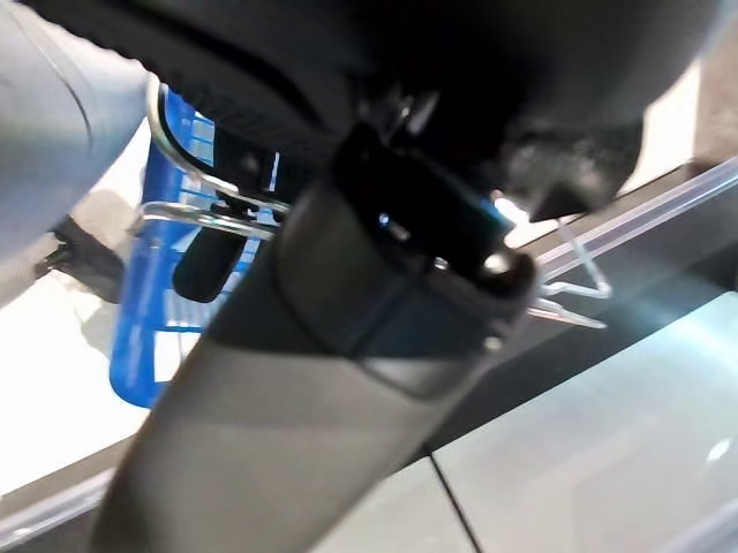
When you look at this photo, can you tell me which of the two, pixel (108,228) or pixel (565,307), is positioned farther away from the camera that took it? Pixel (565,307)
Tell me how far into the scene pixel (113,191) sits, measured from the camera. In m, please. 0.487 metres
What's the depth to pixel (581,287) (m)? 0.666 metres
How far is pixel (108,228) from pixel (565,307) (m)? 0.786 metres
Check which of pixel (647,160) and pixel (83,520) is farther from the camera. Pixel (647,160)
